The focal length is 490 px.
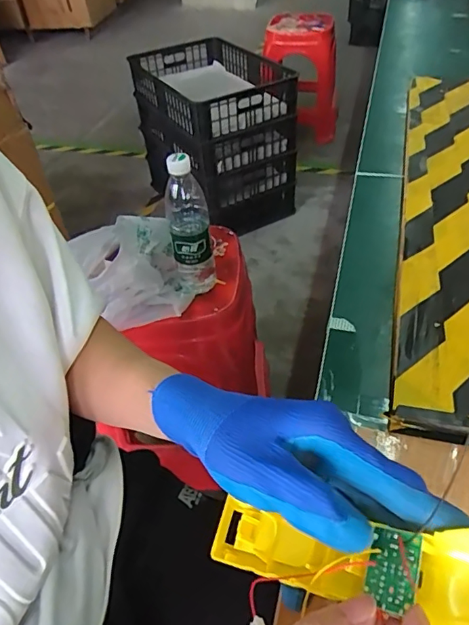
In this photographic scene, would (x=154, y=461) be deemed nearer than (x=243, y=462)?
No

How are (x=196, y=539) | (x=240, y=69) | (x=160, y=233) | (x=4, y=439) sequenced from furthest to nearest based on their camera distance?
(x=240, y=69) → (x=160, y=233) → (x=196, y=539) → (x=4, y=439)

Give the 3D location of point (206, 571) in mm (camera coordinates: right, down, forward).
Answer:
(-26, 238, 451)

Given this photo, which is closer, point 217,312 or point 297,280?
point 217,312

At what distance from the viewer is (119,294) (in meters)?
0.772

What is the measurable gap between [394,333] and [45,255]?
1.021ft

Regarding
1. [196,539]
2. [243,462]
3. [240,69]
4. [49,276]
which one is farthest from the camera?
[240,69]

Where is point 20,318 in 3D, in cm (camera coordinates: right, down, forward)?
(-14.8, 0.4, 34.0)

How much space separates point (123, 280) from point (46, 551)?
46.3 centimetres

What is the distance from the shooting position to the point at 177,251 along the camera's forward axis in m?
0.768

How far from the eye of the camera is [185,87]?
210.7 cm

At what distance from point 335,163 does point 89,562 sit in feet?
7.489

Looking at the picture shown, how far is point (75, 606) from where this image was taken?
0.380 m

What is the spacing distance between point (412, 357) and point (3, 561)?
35.6cm

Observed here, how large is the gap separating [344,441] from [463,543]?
0.069 m

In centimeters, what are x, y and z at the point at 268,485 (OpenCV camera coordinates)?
(1.7, 8.7, 24.7)

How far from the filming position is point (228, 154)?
171.1 cm

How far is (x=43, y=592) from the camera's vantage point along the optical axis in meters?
0.374

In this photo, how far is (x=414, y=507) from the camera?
0.790 ft

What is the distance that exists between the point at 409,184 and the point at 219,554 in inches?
20.72

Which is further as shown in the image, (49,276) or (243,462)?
(49,276)

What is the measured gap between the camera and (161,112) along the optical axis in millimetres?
1805

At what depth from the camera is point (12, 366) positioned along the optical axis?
33.1 centimetres
